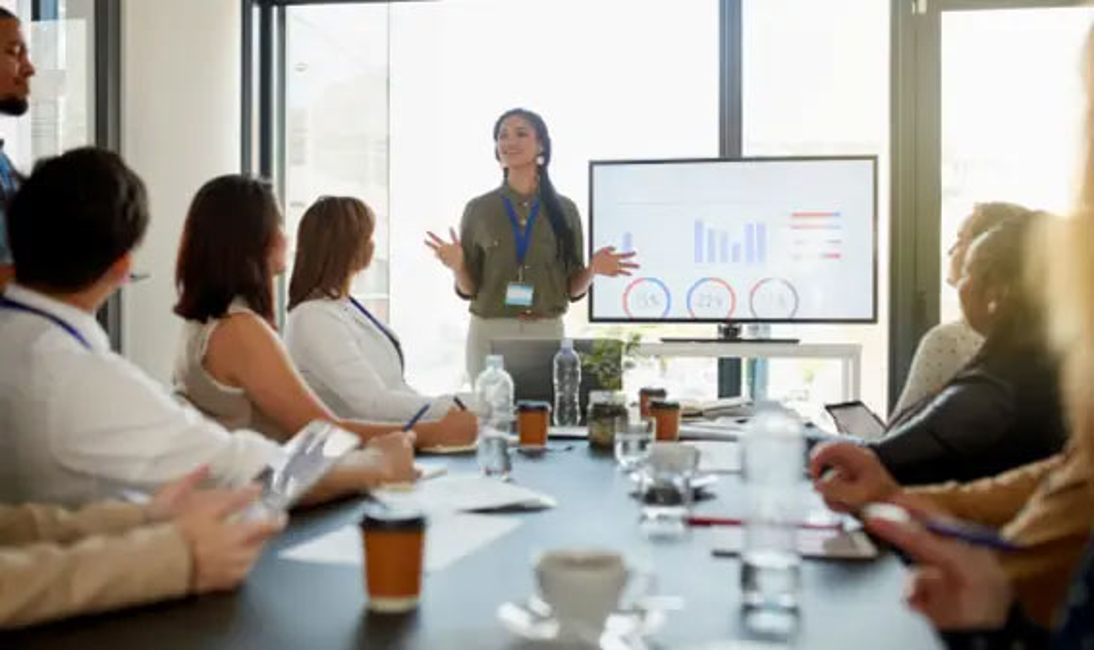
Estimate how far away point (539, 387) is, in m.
3.264
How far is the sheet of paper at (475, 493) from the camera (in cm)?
183.9
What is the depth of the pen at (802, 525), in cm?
169.3
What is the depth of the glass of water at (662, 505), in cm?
173.3
